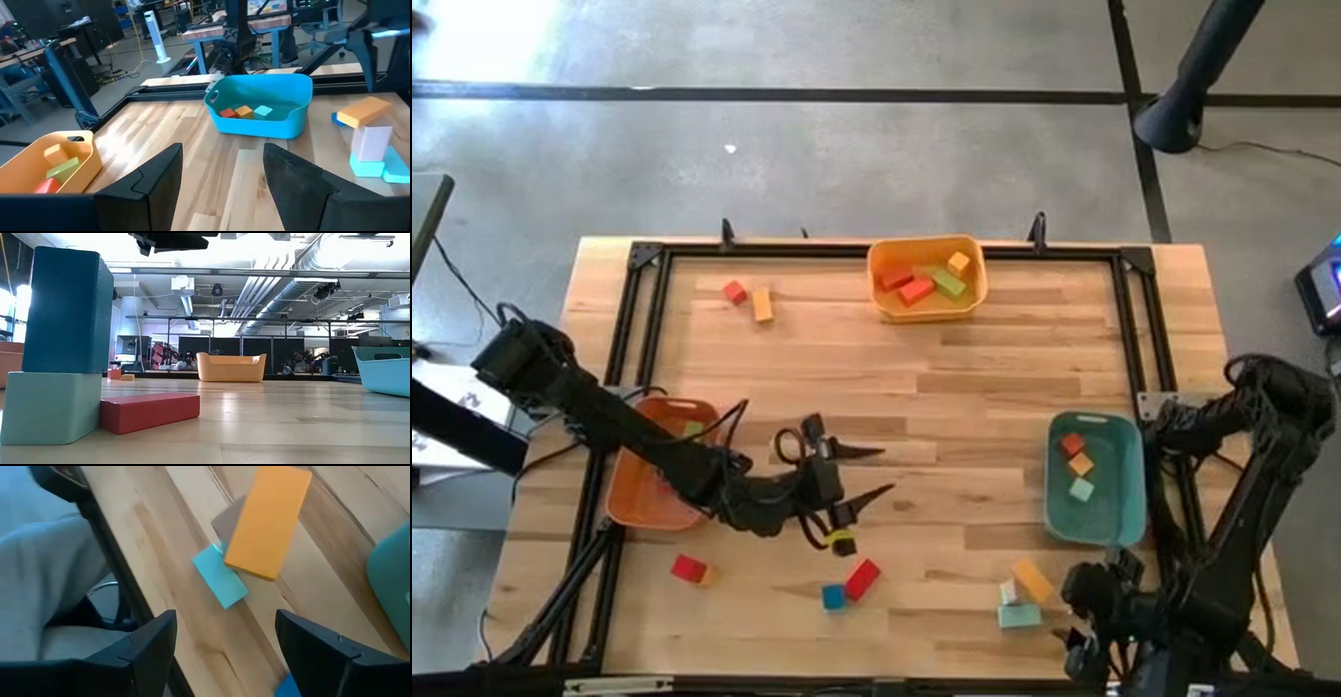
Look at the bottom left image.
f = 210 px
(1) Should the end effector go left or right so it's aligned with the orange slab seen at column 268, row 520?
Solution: Right.
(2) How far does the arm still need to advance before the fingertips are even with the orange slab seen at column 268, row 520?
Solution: 20 mm.
